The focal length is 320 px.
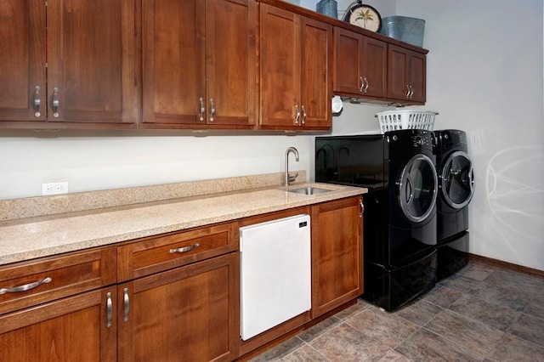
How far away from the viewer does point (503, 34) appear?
3.17m

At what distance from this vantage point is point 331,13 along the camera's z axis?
2760 mm

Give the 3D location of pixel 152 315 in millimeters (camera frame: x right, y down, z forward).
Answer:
(-547, 617, 1486)

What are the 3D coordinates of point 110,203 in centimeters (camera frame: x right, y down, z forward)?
(-96, 13, 193)

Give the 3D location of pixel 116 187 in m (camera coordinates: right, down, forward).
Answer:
(-0.96, 0.04, 2.00)

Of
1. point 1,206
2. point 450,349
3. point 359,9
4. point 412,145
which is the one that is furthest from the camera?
point 359,9

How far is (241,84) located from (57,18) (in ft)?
3.36

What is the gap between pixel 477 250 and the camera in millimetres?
3475

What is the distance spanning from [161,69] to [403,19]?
9.25 feet

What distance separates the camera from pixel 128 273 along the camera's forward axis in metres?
1.41

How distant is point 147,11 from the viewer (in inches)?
68.0

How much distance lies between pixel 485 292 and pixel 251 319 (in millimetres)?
2161

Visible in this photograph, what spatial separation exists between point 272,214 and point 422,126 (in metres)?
2.10

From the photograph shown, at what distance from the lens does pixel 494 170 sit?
330cm

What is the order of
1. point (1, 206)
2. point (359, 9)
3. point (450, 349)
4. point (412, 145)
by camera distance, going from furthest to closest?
1. point (359, 9)
2. point (412, 145)
3. point (450, 349)
4. point (1, 206)

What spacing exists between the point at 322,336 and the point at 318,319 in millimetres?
171

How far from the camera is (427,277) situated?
2771mm

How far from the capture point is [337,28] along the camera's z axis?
2.68m

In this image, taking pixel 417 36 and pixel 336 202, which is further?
pixel 417 36

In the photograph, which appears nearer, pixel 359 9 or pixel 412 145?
pixel 412 145

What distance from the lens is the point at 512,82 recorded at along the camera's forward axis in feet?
10.3

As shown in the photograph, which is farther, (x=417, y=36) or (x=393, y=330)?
(x=417, y=36)

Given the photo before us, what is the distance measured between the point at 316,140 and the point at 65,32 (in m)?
2.08
